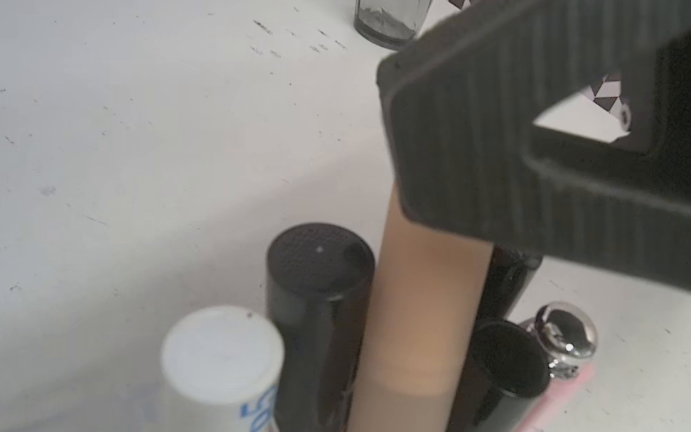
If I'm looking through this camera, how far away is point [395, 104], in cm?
6.2cm.
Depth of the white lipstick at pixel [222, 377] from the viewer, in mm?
86mm.
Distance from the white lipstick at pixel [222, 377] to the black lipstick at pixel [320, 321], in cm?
2.0cm.
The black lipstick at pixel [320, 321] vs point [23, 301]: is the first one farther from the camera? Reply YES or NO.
NO.
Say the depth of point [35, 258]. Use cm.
21.0cm.
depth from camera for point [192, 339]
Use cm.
9.0cm.
